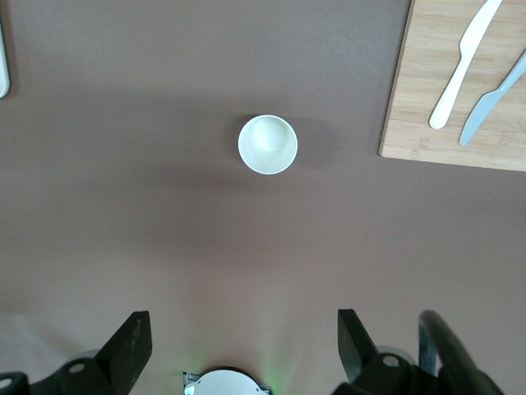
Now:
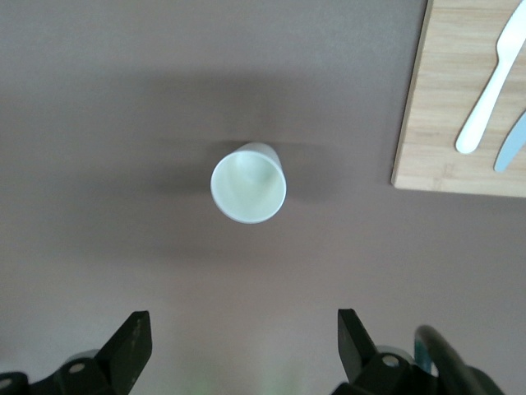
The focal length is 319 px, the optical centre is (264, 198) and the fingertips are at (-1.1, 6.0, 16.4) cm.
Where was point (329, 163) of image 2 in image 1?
[329, 135]
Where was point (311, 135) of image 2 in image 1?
[315, 112]
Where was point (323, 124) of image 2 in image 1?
[325, 103]
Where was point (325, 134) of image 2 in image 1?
[326, 111]
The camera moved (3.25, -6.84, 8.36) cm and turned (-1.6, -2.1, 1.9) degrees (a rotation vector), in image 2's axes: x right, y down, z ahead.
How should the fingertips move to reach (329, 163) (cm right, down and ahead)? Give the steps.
Match in image 1: (329, 135)
Lens distortion: small
Corrected for the turn = (329, 135) rotated by (1.6, 2.1, -1.9) degrees = (339, 123)
Parallax in y = 123 - 163 = -40 px
Pixels from centre = 123 - 198 = -75 px
Depth = (focal length · move down - pixels from centre · move ahead) / parallax = (319 · (-6.84) - (-75) · 8.36) / (-40) = (-2181.96 - (-627)) / (-40) = -1554.96 / (-40) = 38.9 cm
Right of the camera = (x - centre x) · depth / focal length = (329 - 264) · 38.9 / 319 = 7.9 cm
Down from the camera = (y - centre y) · depth / focal length = (163 - 198) · 38.9 / 319 = -4.3 cm
From the fingertips = (right, down, depth) - fingertips = (7.9, -4.3, 38.9) - (-1.1, 6.0, 16.4) = (9.0, -10.3, 22.5) cm
Between the fingers? no
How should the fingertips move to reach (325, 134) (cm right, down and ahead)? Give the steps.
Match in image 1: (326, 111)
Lens distortion: small
Corrected for the turn = (326, 111) rotated by (1.6, 2.1, -1.9) degrees = (336, 98)
Parallax in y = 98 - 134 = -36 px
Pixels from centre = 98 - 198 = -100 px
Depth = (focal length · move down - pixels from centre · move ahead) / parallax = (319 · (-6.84) - (-100) · 8.36) / (-36) = (-2181.96 - (-836)) / (-36) = -1345.96 / (-36) = 37.4 cm
Right of the camera = (x - centre x) · depth / focal length = (325 - 264) · 37.4 / 319 = 7.2 cm
Down from the camera = (y - centre y) · depth / focal length = (134 - 198) · 37.4 / 319 = -7.5 cm
From the fingertips = (right, down, depth) - fingertips = (7.2, -7.5, 37.4) - (-1.1, 6.0, 16.4) = (8.3, -13.5, 21.0) cm
Between the fingers? no
